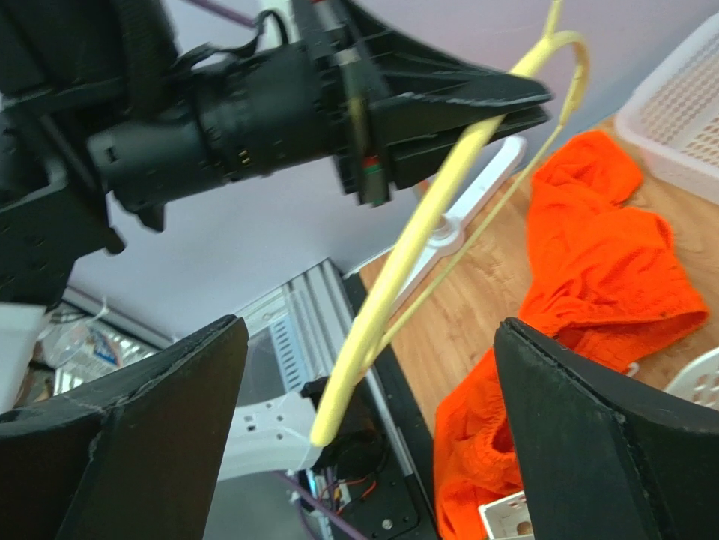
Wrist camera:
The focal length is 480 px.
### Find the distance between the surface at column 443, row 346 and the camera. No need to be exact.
63cm

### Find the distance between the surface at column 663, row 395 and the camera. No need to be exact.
8cm

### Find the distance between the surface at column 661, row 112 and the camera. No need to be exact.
58cm

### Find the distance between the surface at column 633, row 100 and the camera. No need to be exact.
56cm

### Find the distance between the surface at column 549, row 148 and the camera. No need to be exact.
72cm

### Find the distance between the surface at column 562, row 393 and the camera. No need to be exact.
9cm

